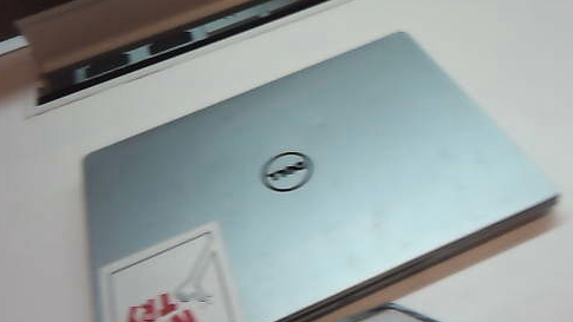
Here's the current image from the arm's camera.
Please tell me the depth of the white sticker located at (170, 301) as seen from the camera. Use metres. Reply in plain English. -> It's roughly 0.357m from the lens.
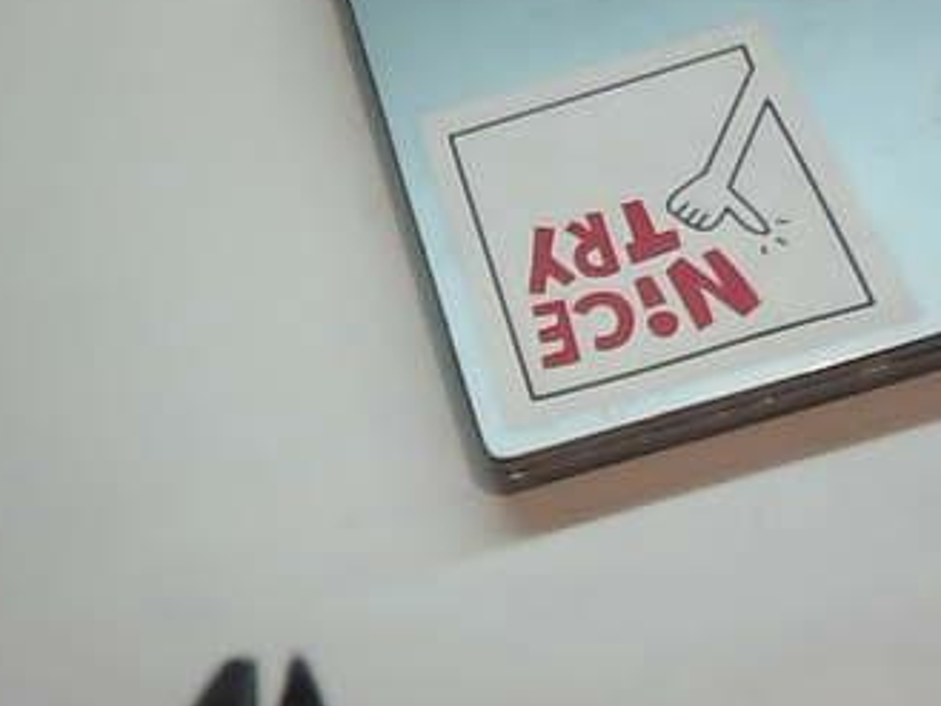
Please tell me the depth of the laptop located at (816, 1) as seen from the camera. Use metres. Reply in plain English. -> It's roughly 0.323m from the lens.
